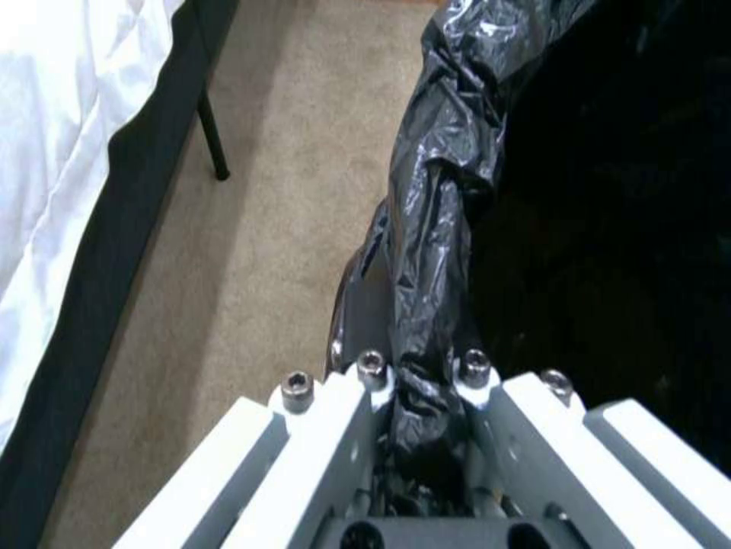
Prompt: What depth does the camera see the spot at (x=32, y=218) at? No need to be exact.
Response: approximately 9 in

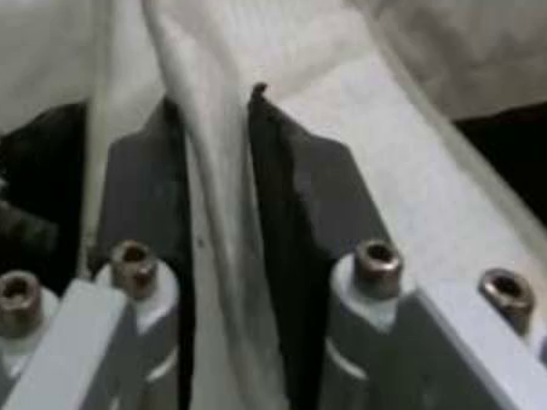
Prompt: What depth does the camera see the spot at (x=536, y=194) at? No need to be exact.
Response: approximately 29 in

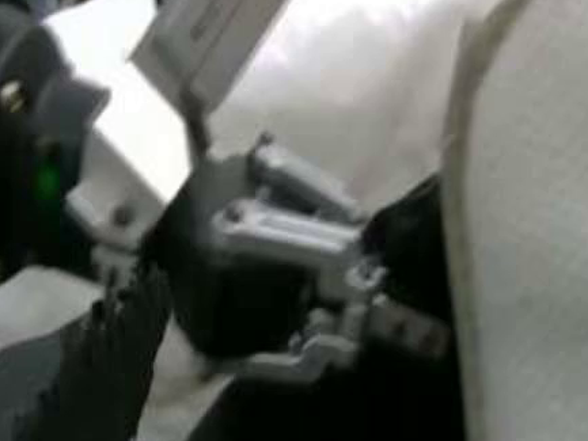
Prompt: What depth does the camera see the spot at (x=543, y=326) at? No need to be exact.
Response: approximately 7 in

